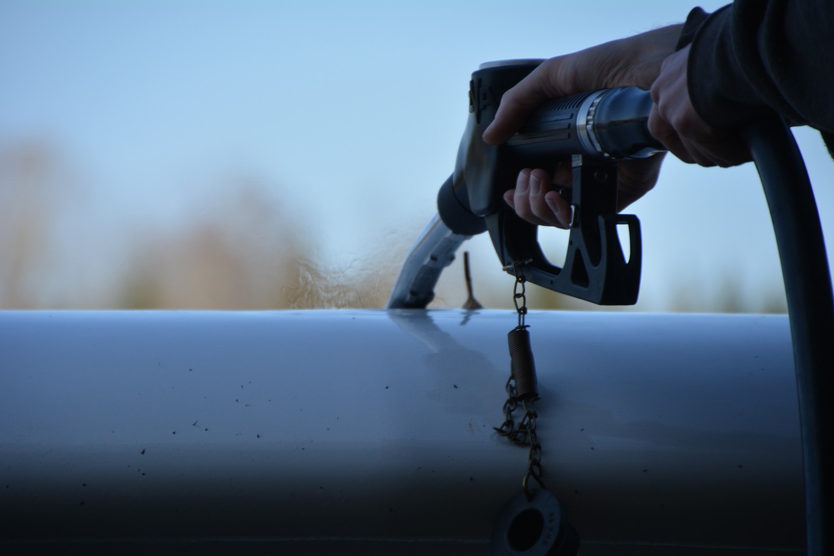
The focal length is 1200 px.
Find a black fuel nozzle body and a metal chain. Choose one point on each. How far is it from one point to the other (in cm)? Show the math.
Black fuel nozzle body: at (546, 147), depth ≈ 93.3 cm
Metal chain: at (513, 401), depth ≈ 88.3 cm
Difference across the image ≈ 19.5 cm
Depth difference = 93.3 - 88.3 = 5.0 cm
Total distance = sqrt(difference across the image^2 + depth difference^2) = sqrt(19.5^2 + 5.0^2) = 20.1 cm
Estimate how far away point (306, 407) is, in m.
0.900
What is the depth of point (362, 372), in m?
0.932
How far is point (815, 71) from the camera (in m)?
0.681
